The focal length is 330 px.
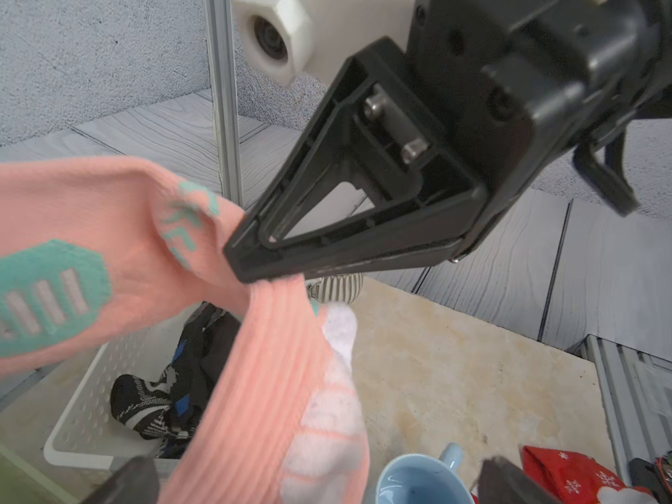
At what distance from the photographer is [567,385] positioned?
0.520m

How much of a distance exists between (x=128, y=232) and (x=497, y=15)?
119 millimetres

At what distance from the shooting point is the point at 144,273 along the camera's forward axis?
4.60 inches

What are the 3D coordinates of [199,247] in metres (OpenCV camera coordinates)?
(-0.049, -0.001, 0.117)

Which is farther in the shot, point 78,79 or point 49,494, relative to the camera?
point 78,79

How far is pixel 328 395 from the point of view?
12.4cm

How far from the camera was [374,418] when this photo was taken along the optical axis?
42.2 cm

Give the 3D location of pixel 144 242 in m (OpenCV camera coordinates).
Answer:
(-0.067, -0.003, 0.112)

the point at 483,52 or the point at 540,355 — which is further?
the point at 540,355

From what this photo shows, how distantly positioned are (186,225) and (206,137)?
23.34 inches

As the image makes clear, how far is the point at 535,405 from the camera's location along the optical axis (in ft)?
1.572

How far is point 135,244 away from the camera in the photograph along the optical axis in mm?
111

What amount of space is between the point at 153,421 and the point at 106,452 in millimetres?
86

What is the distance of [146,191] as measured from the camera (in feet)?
0.335

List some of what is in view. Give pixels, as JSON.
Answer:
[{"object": "sock", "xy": [273, 400]}]

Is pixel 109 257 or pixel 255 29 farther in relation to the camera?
pixel 255 29

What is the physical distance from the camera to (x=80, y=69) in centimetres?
40.1

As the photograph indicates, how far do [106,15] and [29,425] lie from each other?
18.55 inches
